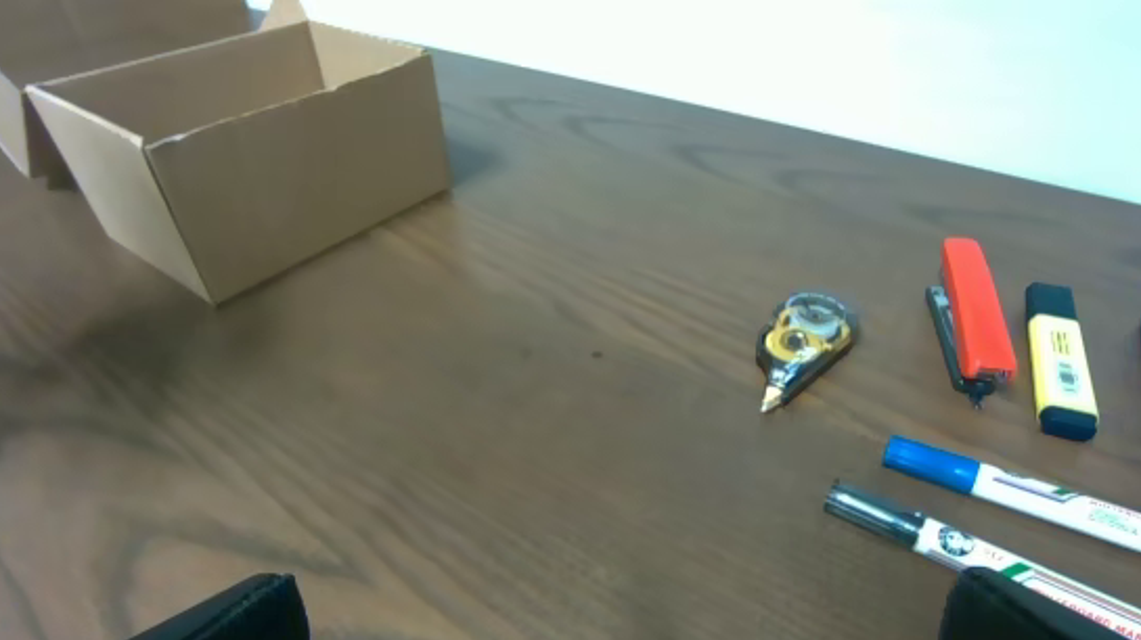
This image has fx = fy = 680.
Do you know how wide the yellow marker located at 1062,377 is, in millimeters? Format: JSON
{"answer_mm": 26}

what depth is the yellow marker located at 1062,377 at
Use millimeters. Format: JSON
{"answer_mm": 336}

